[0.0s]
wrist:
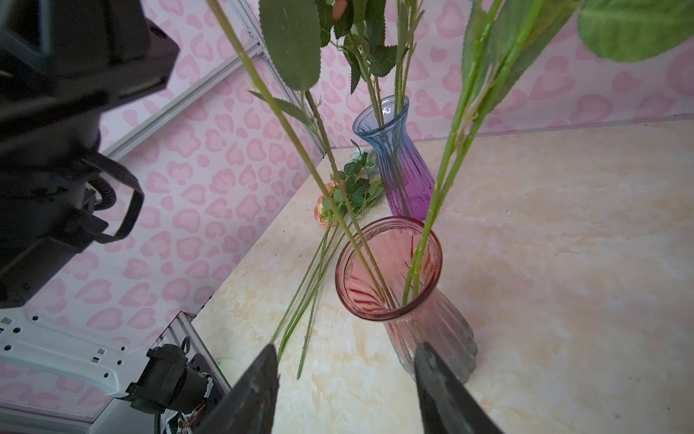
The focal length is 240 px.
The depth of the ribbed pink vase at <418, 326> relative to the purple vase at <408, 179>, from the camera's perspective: closer.
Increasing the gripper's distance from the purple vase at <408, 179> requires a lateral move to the left.
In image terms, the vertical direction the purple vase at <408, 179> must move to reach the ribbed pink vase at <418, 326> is down.
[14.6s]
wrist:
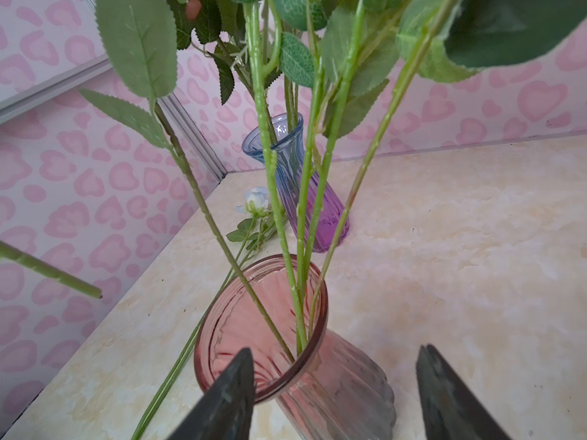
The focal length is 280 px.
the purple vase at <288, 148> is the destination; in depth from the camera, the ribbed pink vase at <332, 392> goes farther
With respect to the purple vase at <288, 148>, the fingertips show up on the right side of the frame.
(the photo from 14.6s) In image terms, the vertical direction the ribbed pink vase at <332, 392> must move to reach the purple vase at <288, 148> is up.
